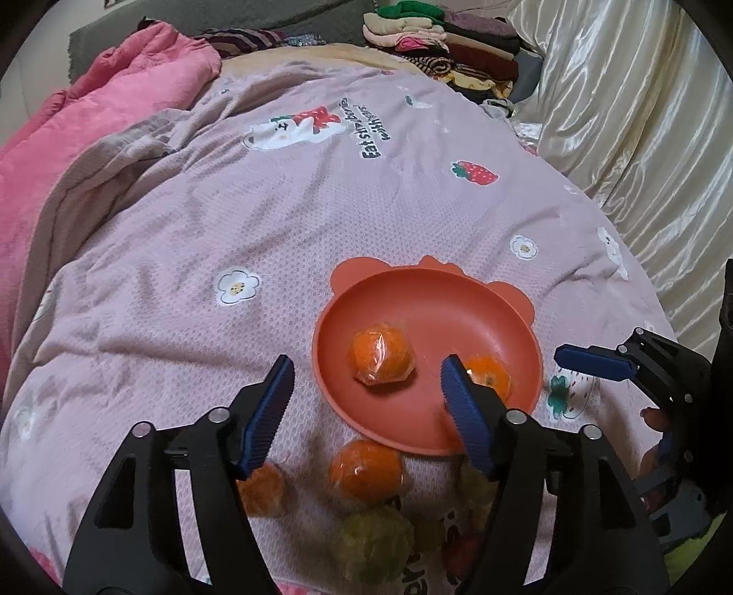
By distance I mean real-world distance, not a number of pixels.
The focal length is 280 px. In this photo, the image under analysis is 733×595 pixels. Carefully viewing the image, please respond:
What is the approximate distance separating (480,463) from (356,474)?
0.073 meters

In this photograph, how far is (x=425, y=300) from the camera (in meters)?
0.209

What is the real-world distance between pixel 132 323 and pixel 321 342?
137mm

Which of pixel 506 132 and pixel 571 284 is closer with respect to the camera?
pixel 571 284

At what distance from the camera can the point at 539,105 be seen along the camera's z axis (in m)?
1.078

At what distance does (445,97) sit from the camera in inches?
22.78

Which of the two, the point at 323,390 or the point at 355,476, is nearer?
the point at 355,476

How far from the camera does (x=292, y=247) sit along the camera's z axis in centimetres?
22.0

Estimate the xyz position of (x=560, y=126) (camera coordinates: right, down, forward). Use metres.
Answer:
(0.948, -0.815, 0.954)

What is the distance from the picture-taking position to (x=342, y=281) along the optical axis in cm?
20.4

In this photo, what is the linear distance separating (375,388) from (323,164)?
245 mm

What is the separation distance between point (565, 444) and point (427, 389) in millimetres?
121

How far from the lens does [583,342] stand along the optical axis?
0.211 meters

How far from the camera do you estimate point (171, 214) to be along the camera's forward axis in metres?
0.213

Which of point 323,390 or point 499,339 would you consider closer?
point 323,390

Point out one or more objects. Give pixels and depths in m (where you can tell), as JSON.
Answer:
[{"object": "cream satin curtain", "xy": [642, 137]}, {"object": "orange-red bear-eared plate", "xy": [463, 298], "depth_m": 0.211}, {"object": "pink quilt", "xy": [92, 137]}]

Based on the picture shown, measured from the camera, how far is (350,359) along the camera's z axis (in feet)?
0.550

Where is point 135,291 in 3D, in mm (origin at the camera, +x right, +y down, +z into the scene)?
(-174, -1, 160)
